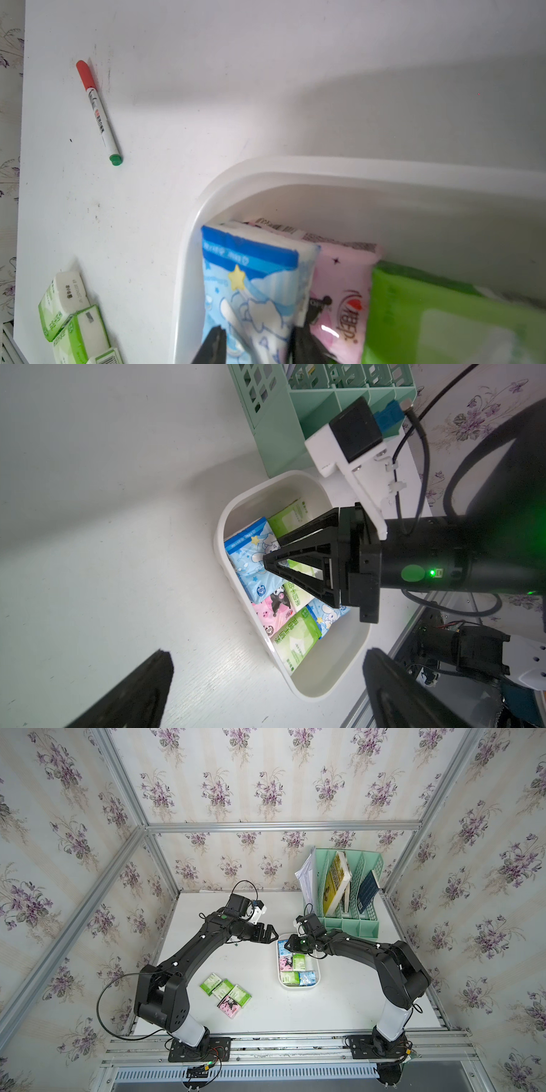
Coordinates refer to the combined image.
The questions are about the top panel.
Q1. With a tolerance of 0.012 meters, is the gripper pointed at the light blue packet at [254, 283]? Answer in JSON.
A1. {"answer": false}

